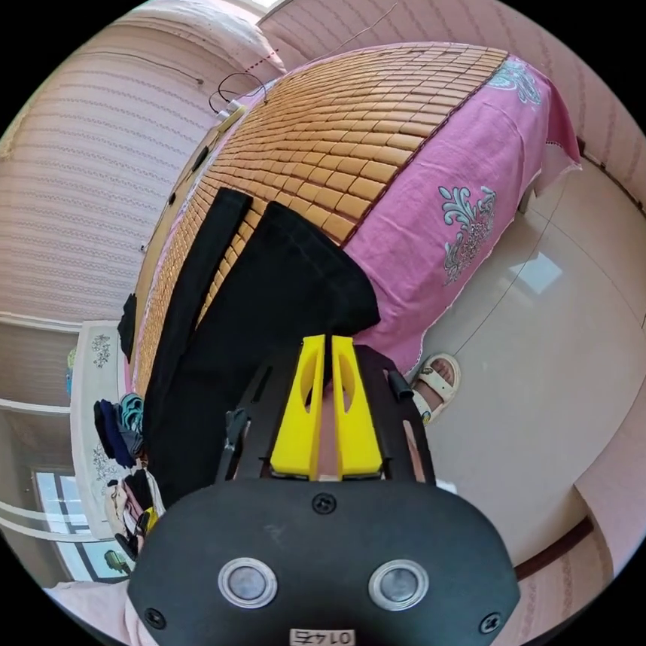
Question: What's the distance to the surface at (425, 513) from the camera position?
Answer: 35 mm

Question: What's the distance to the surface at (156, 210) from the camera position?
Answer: 1313 mm

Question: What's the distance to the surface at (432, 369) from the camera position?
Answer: 542 mm

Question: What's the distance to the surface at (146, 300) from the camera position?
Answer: 957 mm

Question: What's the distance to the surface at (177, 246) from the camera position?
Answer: 639 mm

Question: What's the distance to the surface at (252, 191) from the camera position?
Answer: 332 mm

